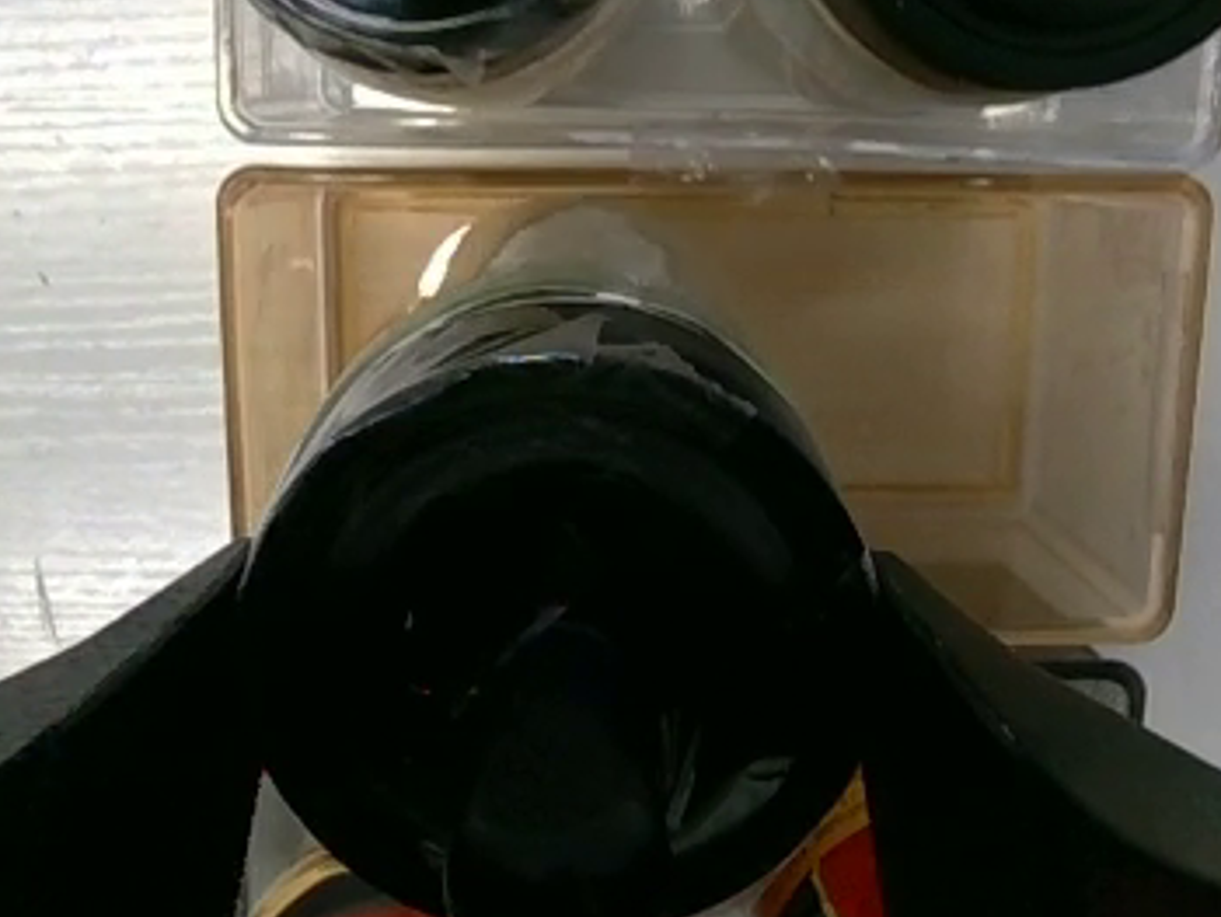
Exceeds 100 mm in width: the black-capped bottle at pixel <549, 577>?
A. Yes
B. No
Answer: B
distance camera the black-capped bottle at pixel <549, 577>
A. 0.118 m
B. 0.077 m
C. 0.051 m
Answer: A
